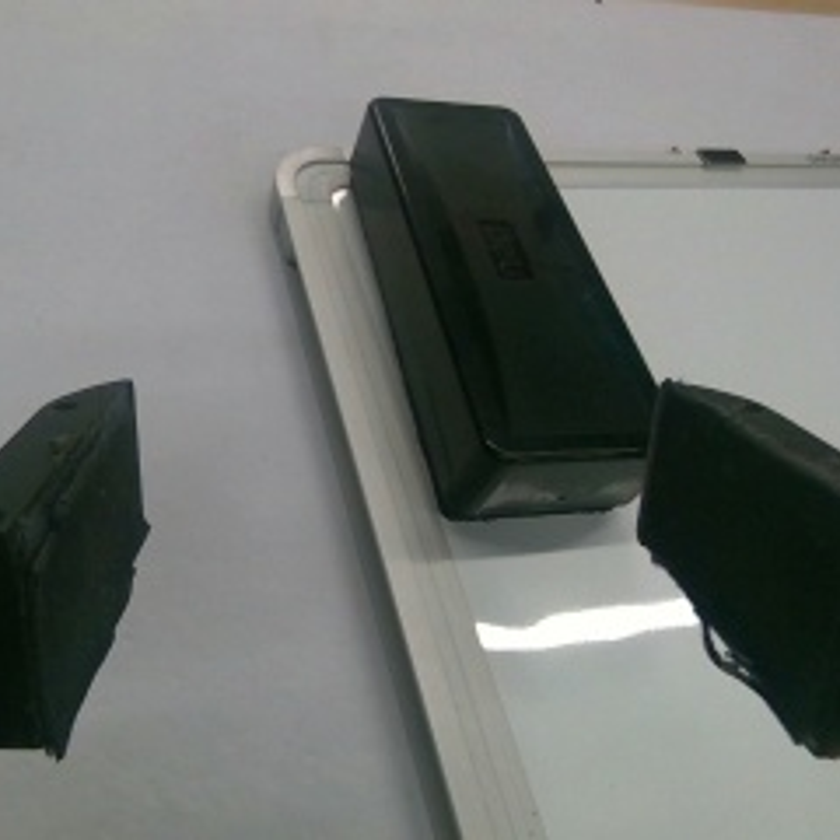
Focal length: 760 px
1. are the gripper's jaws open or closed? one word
open
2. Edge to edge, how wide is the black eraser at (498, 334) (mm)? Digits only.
53
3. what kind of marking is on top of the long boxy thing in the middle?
a small rectangular logo
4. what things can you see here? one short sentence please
a black eraser sits on the corner of a framed whiteboard, with two dark gripper fingers in front.
